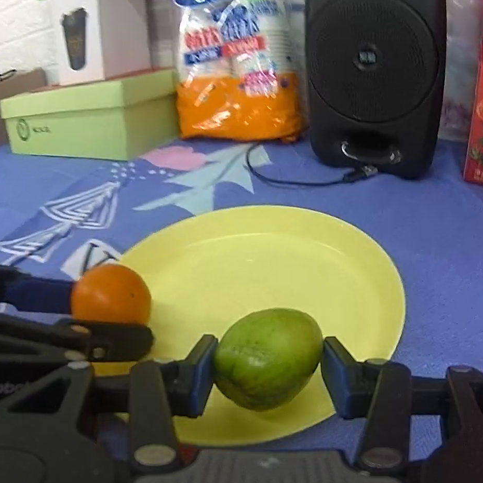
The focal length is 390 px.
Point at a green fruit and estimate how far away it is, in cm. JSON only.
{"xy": [267, 357], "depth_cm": 11.7}
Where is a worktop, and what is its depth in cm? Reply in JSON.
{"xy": [471, 255], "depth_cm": 23.9}
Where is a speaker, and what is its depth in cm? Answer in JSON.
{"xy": [375, 47], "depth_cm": 27.8}
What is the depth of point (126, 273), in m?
0.194
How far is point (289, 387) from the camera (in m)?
0.118
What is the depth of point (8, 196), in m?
0.371
